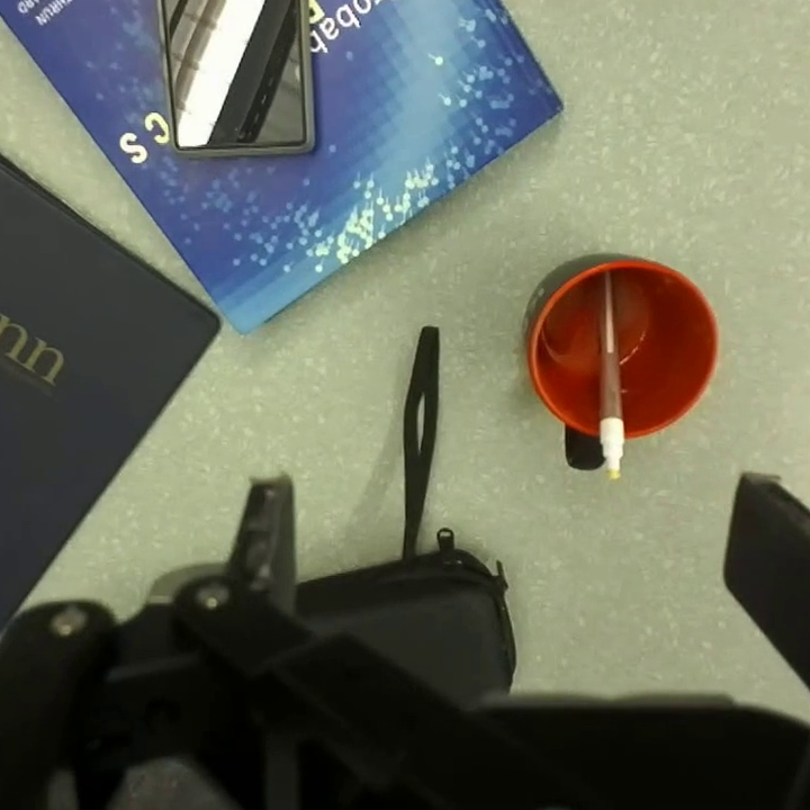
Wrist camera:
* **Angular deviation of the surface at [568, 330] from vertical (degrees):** 84°
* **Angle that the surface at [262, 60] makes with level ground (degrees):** 3°
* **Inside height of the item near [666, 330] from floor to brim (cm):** 7.3 cm
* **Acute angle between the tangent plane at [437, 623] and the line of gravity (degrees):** 87°
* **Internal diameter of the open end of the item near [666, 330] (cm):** 8.3 cm
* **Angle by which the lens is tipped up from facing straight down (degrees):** 17°
